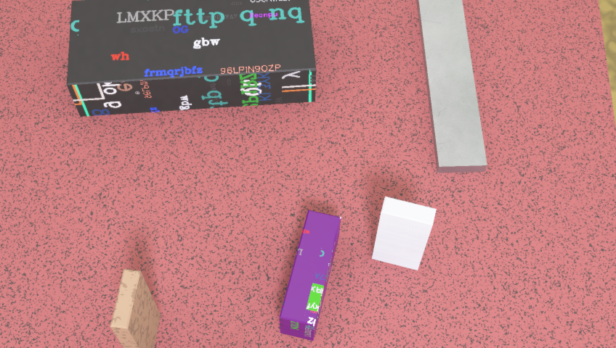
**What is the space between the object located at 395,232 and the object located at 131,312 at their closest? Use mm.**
approx. 123 millimeters

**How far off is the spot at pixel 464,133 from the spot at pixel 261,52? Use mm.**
approx. 133 millimeters

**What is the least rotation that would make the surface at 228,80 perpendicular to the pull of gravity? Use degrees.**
approx. 90 degrees

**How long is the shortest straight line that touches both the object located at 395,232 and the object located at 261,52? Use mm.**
approx. 103 millimeters

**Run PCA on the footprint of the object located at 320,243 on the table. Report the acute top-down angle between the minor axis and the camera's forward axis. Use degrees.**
approx. 76 degrees

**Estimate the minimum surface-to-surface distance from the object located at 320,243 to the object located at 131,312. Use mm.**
approx. 67 millimeters

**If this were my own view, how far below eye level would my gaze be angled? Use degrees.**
approx. 62 degrees

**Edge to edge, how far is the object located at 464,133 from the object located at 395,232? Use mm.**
approx. 55 millimeters

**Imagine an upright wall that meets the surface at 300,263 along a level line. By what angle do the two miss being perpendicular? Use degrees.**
approx. 0 degrees

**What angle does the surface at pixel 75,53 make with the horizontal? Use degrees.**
approx. 0 degrees

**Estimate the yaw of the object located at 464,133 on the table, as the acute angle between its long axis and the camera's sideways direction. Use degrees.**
approx. 88 degrees

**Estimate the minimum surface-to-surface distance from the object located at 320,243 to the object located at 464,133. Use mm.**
approx. 73 millimeters

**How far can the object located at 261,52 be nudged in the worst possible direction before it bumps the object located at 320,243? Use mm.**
approx. 87 millimeters

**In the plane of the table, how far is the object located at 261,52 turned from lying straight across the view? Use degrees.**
approx. 5 degrees

